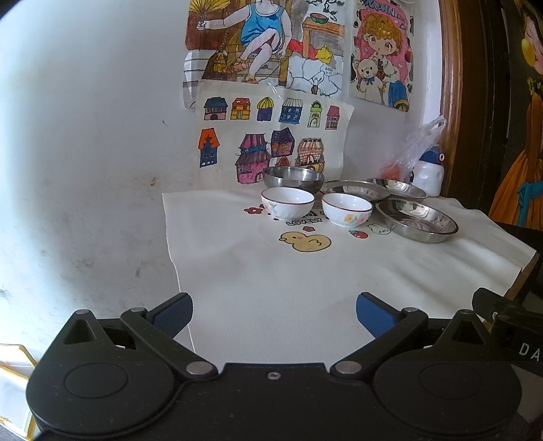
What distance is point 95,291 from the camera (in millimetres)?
508

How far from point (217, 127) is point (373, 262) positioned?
389 mm

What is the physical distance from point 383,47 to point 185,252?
0.724m

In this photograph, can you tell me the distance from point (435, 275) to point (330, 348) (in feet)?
0.650

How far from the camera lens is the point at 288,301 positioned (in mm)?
239

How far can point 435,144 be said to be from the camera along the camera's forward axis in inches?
23.53

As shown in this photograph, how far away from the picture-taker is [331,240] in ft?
1.186

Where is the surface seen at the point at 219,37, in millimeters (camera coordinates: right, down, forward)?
(-108, -392, 383)

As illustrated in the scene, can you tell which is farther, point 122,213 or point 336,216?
point 122,213

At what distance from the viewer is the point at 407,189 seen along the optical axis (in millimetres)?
601

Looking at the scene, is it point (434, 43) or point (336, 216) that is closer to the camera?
point (336, 216)

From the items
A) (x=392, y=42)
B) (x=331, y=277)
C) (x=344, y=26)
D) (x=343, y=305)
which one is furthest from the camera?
(x=392, y=42)

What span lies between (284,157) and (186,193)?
0.768 feet

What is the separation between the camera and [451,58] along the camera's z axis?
500mm

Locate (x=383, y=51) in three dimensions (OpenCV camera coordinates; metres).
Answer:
(0.308, -0.515, 0.527)

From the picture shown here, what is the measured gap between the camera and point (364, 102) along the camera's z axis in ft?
1.906

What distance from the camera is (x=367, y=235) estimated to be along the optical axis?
0.383m

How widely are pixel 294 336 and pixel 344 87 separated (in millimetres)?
586

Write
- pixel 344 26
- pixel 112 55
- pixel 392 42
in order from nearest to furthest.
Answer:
1. pixel 112 55
2. pixel 344 26
3. pixel 392 42

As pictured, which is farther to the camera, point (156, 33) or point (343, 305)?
point (156, 33)

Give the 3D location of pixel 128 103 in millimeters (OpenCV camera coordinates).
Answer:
(-280, -252, 381)

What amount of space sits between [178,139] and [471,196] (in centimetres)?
98.1

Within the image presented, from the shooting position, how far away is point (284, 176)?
0.528 meters
